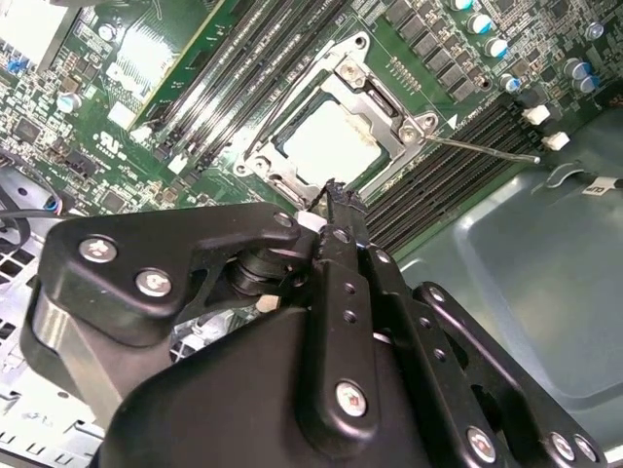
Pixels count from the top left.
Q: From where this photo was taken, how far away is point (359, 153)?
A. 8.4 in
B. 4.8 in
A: A
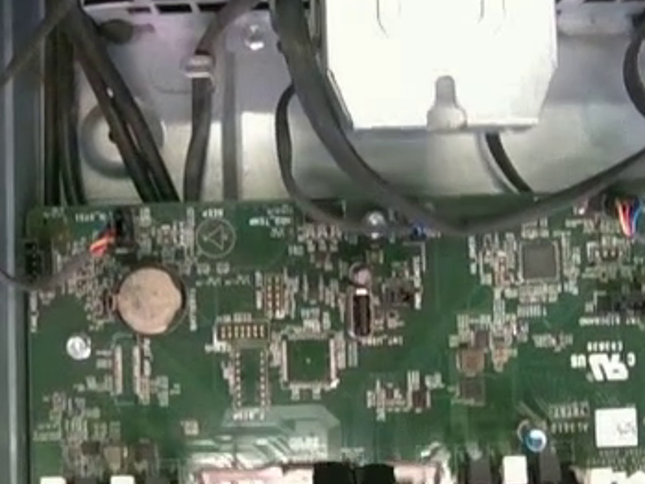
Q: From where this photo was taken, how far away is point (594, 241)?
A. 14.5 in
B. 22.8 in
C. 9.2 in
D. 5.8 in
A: C
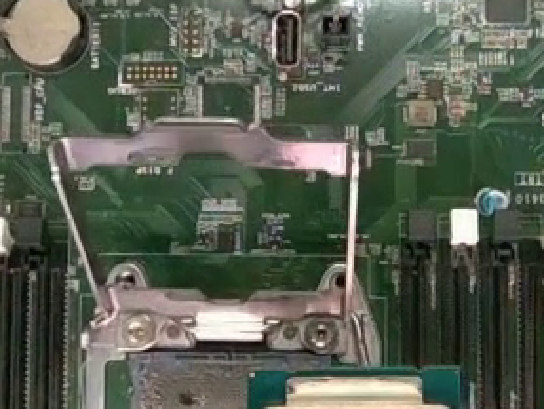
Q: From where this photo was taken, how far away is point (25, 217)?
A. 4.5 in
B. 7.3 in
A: B
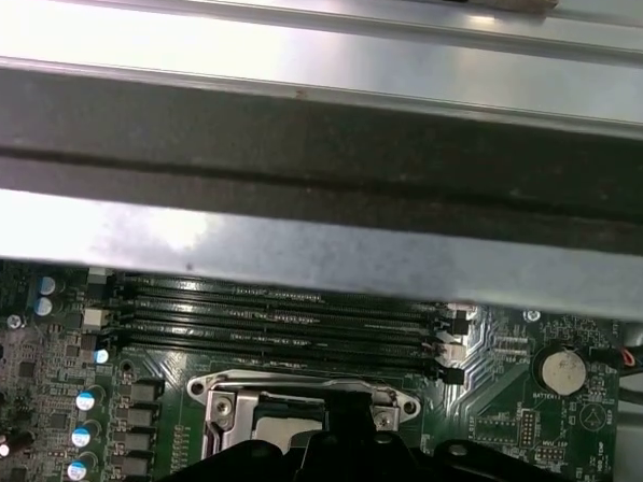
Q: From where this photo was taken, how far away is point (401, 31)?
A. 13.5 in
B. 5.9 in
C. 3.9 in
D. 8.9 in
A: D
